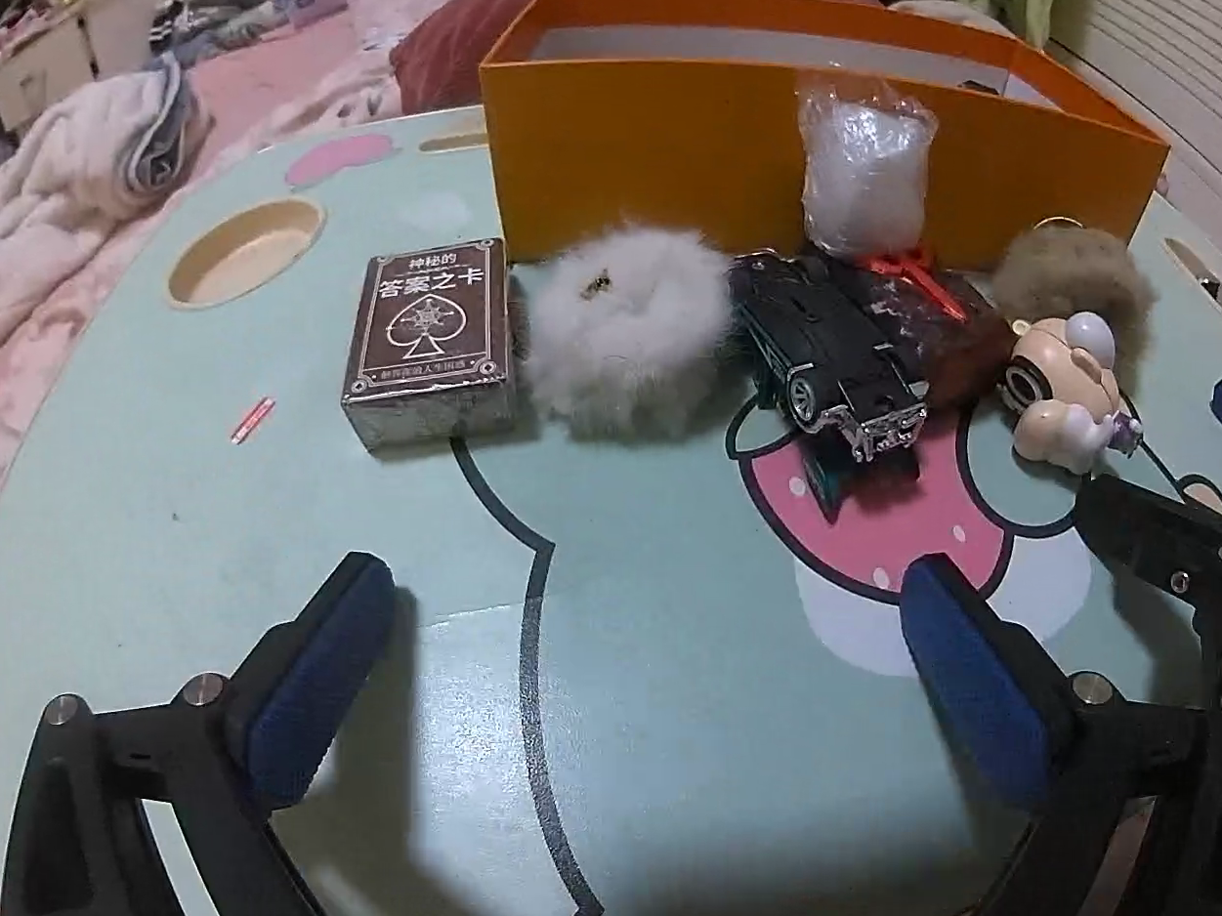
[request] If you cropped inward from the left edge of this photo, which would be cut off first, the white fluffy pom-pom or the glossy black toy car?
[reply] the white fluffy pom-pom
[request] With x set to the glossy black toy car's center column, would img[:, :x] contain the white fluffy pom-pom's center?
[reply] yes
